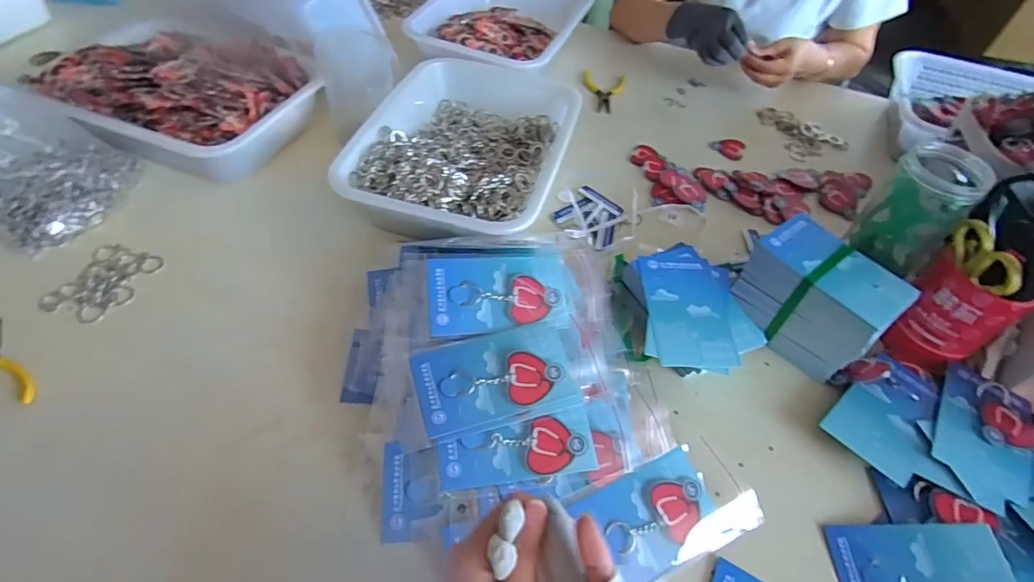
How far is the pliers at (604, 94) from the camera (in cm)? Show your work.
Edge pixels: (582, 82), (625, 82)
Real span across the view ≈ 7.4 cm
Apparent span = 625 − 582 = 43 px
Focal length ≈ 520 px
Depth = focal length × real span / apparent span = 520 × 7.4 / 43 = 89.5 cm
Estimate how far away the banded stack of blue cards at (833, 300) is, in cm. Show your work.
Edge pixels: (751, 249), (878, 339)
Real span across the view ≈ 16.3 cm
Apparent span = √((878 − 751)² + (339 − 249)²) = 156 px
Depth = focal length × real span / apparent span = 520 × 16.3 / 156 = 54.3 cm
